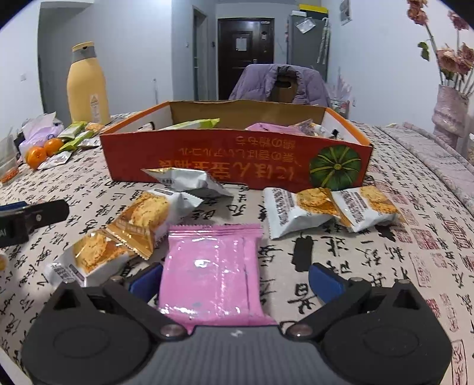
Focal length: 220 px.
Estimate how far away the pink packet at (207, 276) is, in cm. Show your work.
Real span ≈ 5.7 cm
Edges: (161, 280), (259, 272)
Apparent span = sqrt((259 - 161)^2 + (280 - 272)^2) = 98 px
Depth = focal length * real span / apparent span = 220 * 5.7 / 98 = 12.8 cm
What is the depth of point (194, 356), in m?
0.05
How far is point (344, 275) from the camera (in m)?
0.15
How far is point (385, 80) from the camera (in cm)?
96.1
